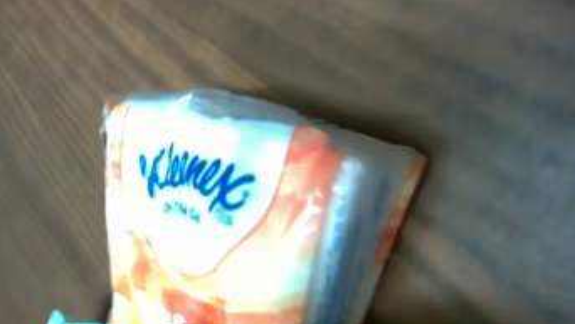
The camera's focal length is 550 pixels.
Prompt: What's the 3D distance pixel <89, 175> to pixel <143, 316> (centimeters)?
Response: 7.1 centimeters

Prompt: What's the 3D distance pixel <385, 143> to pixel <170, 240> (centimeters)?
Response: 3.9 centimeters

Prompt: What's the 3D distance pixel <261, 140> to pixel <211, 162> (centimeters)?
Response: 0.9 centimeters

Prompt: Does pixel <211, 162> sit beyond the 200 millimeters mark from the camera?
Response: No

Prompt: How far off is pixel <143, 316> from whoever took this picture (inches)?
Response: 3.6 inches

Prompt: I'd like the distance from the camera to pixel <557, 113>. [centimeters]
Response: 8.0 centimeters

